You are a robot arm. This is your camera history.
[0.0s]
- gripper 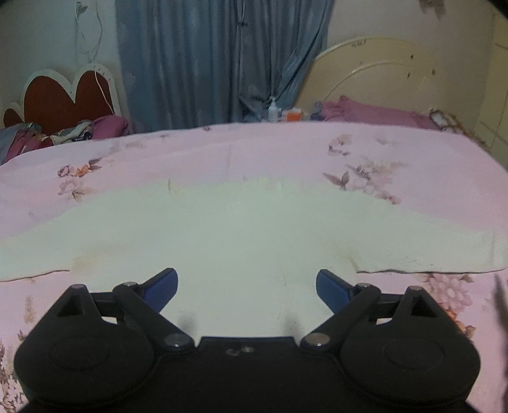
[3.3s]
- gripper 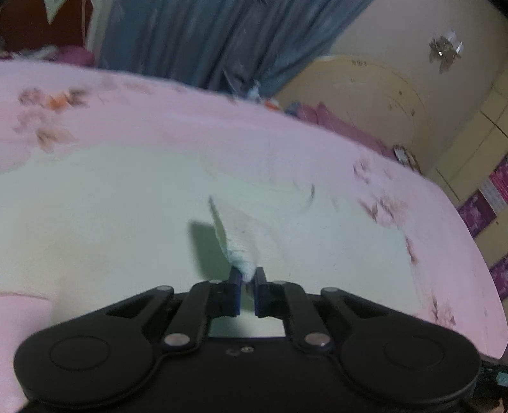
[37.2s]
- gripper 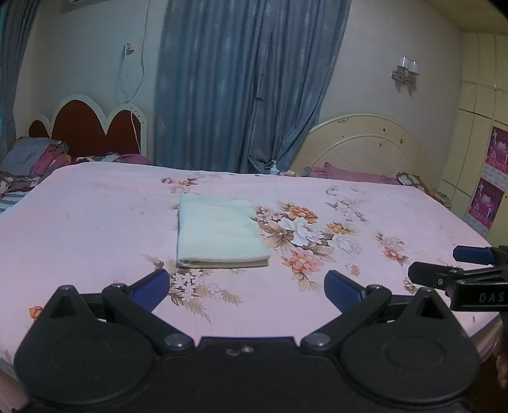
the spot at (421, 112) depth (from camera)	194.2 cm
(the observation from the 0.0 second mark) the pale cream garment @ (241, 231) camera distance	30.5 cm
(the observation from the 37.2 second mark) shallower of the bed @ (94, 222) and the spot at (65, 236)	The spot at (65, 236)
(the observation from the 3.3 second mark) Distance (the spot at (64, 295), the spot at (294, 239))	20.9 cm
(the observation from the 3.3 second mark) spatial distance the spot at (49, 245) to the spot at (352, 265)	29.1 cm
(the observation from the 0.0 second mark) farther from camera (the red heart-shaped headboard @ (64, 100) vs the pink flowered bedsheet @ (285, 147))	The red heart-shaped headboard
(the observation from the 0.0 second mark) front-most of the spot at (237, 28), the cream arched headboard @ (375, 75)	The spot at (237, 28)
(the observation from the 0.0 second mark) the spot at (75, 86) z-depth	120.0 cm
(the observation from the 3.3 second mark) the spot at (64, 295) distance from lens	10.8 cm
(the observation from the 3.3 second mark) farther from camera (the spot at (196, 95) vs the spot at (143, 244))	The spot at (196, 95)
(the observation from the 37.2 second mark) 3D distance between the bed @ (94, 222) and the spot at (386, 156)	243.8 cm
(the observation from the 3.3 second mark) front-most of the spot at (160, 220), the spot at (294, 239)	The spot at (160, 220)
